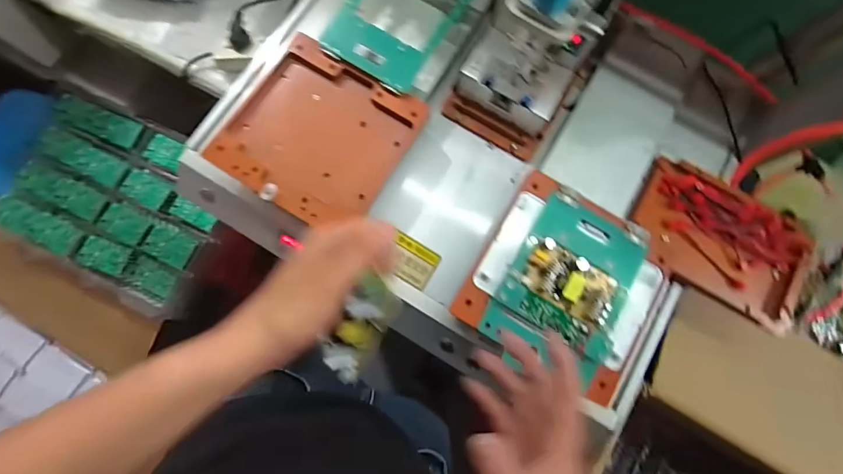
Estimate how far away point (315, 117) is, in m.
0.49
